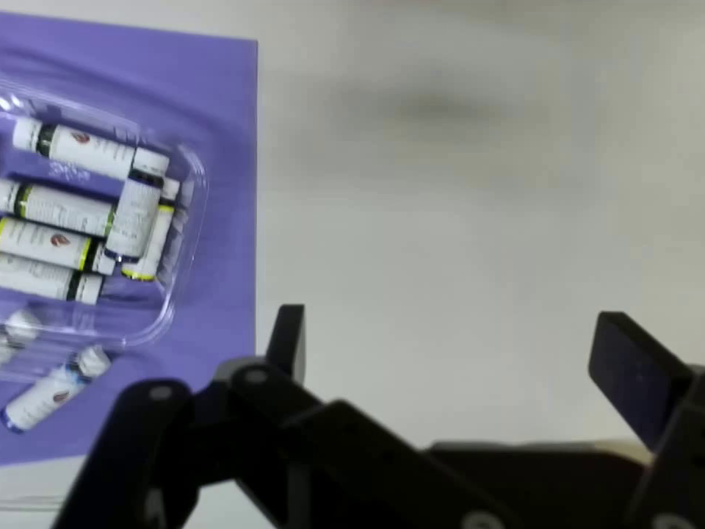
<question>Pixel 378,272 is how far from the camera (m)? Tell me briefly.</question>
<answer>The estimated depth of pixel 378,272 from the camera is 0.483 m.</answer>
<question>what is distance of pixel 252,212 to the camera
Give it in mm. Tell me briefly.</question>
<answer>Pixel 252,212 is at a depth of 433 mm.</answer>
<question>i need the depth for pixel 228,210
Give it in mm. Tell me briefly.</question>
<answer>In camera coordinates, pixel 228,210 has a depth of 426 mm.</answer>
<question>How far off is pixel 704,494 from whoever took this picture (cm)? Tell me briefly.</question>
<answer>The camera sees pixel 704,494 at a depth of 7.6 cm.</answer>
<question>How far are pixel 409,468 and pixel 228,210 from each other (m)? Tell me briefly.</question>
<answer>Straight-line distance, pixel 409,468 to pixel 228,210: 0.368 m.</answer>
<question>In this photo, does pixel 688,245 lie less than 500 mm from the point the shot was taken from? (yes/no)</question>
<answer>No.</answer>
